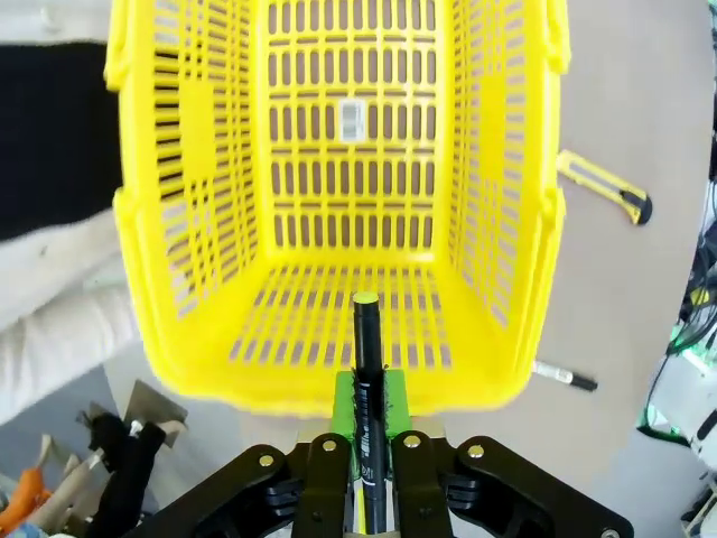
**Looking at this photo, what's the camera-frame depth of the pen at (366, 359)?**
Close to 14 cm.

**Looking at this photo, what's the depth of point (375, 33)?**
Close to 34 cm.

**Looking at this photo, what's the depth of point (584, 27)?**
Close to 32 cm.

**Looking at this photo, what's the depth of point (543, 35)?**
Close to 17 cm.

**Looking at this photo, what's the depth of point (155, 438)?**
Close to 162 cm.

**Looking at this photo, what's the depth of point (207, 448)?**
Close to 176 cm.

